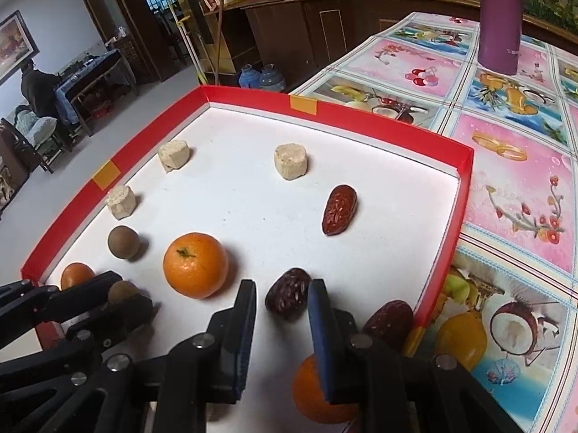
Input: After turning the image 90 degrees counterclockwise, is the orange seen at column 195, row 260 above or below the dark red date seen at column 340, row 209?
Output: below
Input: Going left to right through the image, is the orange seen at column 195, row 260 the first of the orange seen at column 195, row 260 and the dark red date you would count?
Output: yes
